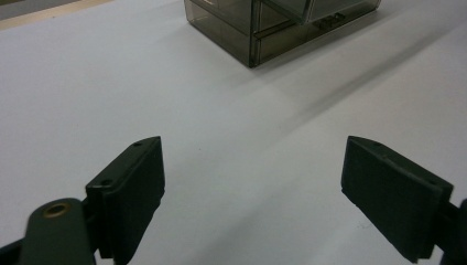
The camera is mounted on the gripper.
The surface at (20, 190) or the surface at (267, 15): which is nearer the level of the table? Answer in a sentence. Of the surface at (20, 190) and the surface at (267, 15), the surface at (20, 190) is lower.
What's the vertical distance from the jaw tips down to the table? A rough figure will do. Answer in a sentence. To bring its tips level with the table, the hand must descend 66 mm.
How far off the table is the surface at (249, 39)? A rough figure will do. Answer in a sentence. The surface at (249, 39) is 31 mm above the table.
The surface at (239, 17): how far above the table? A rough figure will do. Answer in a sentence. Measured up from the table, the surface at (239, 17) is at 47 mm.
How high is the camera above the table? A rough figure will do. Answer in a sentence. The camera is 159 mm above the table.
